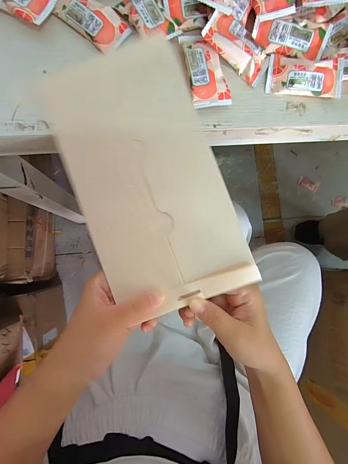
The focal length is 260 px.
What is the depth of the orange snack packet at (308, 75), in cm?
26.7
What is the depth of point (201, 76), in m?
0.249
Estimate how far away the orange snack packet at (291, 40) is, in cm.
26.5
